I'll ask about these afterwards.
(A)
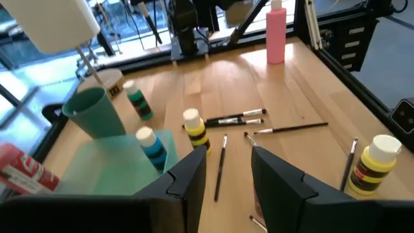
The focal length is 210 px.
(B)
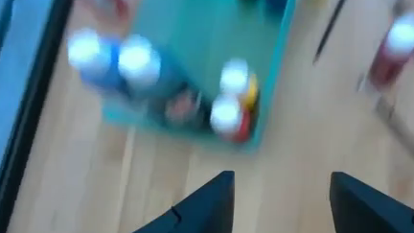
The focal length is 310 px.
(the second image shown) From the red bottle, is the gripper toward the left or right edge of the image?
left

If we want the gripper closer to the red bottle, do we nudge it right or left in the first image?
left

